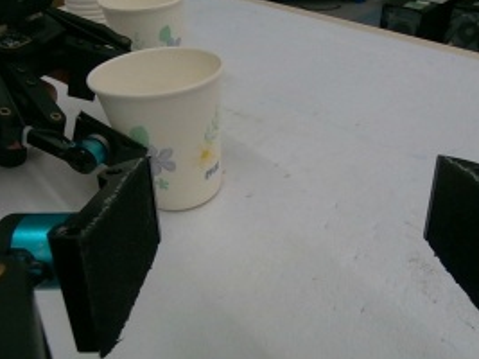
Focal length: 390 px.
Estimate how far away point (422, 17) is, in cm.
141.0
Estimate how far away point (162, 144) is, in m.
0.21
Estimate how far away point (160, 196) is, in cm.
23.5
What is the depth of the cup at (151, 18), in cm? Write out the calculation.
Physical size ≈ 6.1 cm
Endpoints: (106, 18), (183, 18)
Size in pixels = 183 - 106 = 77 px
Distance = focal length * physical size / size in pixels = 390 * 6.1 / 77 = 30.9 cm
